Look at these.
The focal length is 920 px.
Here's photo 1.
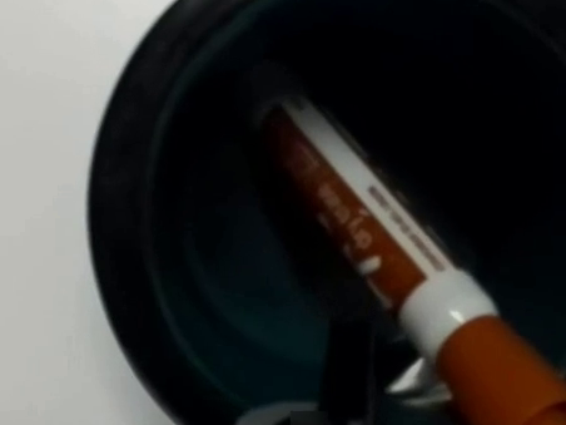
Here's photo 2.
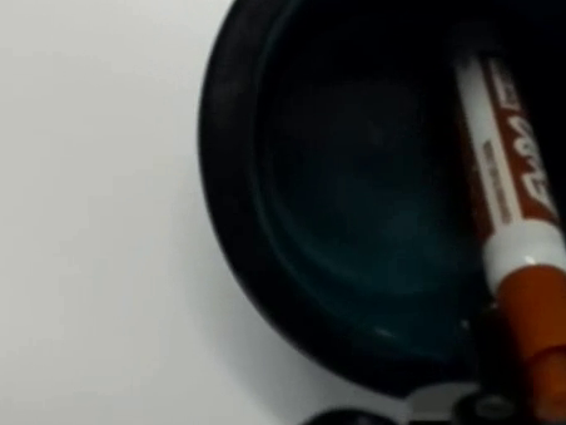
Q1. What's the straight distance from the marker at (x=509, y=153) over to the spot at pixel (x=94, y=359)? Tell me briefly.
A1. Around 0.138 m, point to point.

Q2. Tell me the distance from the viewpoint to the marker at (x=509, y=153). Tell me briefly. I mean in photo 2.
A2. Depth: 0.176 m.

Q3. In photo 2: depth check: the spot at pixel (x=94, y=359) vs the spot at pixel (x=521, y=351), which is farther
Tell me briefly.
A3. I'd go with the spot at pixel (x=94, y=359).

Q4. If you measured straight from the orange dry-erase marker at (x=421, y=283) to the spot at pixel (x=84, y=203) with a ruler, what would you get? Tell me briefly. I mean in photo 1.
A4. Roughly 0.111 m.

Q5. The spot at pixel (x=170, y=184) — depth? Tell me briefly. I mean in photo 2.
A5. I'd say 0.259 m.

